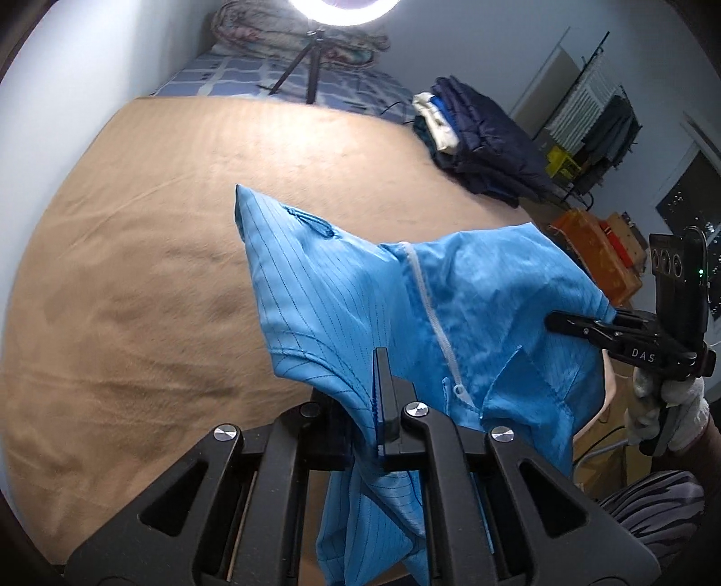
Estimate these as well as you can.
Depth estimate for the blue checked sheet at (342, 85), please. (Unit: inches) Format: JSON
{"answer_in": 30.6}
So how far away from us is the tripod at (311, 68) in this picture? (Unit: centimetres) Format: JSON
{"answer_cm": 47.7}
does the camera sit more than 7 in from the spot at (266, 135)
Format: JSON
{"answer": true}
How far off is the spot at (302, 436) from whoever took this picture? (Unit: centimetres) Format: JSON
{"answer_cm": 7.0}
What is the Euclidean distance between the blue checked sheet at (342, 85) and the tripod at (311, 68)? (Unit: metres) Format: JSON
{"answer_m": 0.368}
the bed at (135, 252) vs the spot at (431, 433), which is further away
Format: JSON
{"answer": "bed at (135, 252)"}
